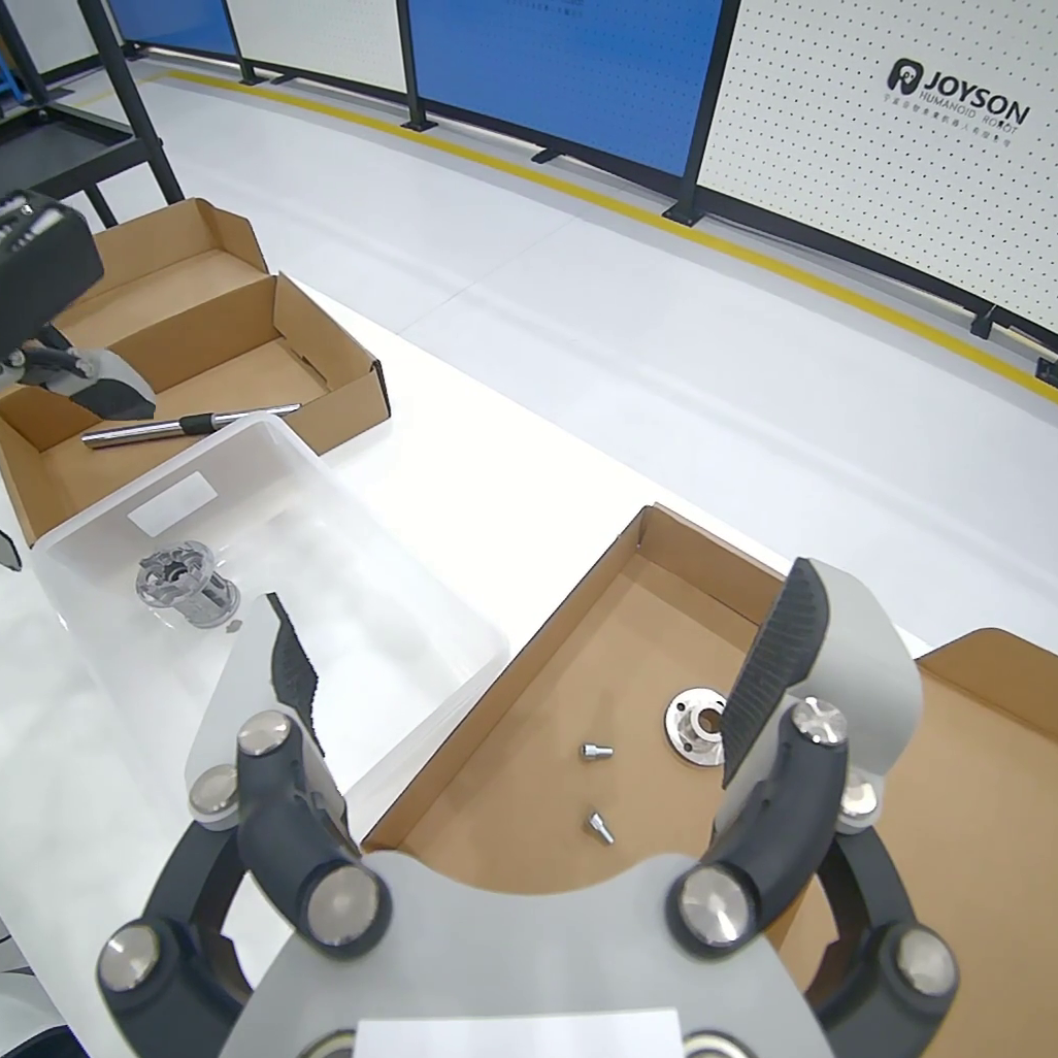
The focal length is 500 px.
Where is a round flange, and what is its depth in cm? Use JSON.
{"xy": [692, 720], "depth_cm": 34.8}
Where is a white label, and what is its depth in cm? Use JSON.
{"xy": [636, 1049], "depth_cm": 4.5}
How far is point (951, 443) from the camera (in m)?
1.14
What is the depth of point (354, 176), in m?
1.68
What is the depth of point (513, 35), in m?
1.48
